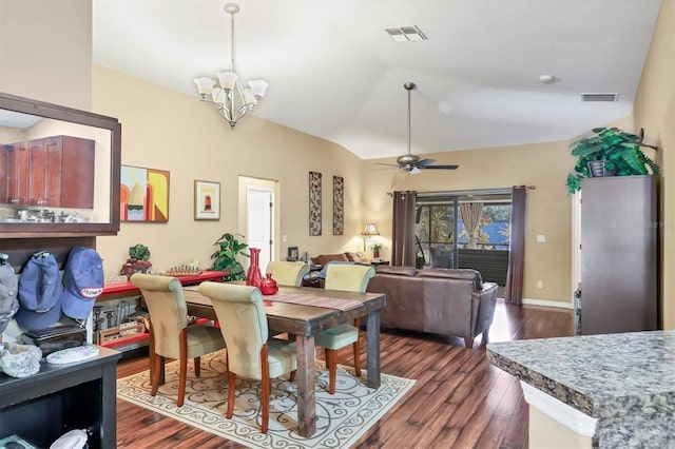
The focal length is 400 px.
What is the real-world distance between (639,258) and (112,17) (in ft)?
16.2

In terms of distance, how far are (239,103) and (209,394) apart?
3.73 m

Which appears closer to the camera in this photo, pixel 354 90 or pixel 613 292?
pixel 613 292

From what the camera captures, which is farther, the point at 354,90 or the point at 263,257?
the point at 263,257

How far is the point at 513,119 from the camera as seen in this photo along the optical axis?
20.6 ft

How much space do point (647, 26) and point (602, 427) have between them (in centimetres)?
389

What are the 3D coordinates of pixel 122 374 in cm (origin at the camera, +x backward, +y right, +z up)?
(-374, -200, -140)

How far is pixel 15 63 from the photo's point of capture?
5.30ft

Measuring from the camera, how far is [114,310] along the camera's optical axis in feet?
14.0

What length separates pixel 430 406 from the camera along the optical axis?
3047 millimetres

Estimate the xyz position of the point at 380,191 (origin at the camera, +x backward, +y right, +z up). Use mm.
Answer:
(-8992, 958, 745)

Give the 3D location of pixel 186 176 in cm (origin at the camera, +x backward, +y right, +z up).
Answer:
(-522, -197, 63)

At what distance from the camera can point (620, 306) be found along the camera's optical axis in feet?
10.3

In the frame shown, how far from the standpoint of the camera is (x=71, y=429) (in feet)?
5.77

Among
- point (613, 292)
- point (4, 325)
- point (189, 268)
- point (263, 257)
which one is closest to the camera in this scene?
point (4, 325)

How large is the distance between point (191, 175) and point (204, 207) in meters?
0.46

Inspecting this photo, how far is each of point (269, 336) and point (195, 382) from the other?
36.4 inches

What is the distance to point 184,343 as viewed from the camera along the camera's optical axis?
303 centimetres

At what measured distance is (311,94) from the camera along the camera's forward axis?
18.9ft

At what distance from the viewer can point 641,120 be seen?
170 inches

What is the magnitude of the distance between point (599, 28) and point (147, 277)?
13.9 ft

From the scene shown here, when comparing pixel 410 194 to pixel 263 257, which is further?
pixel 410 194

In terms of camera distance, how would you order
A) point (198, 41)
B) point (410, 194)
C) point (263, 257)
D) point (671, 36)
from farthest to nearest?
1. point (410, 194)
2. point (263, 257)
3. point (198, 41)
4. point (671, 36)
